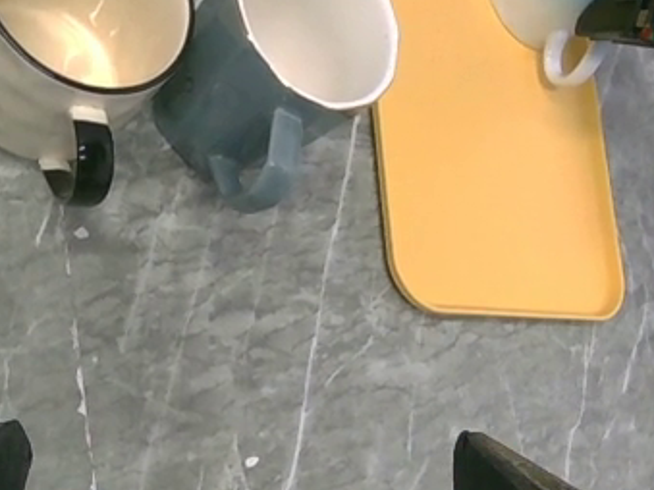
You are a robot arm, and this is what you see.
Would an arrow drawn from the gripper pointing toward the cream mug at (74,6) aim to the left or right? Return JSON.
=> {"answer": "left"}
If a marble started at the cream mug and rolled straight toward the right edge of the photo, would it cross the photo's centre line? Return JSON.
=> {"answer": "yes"}
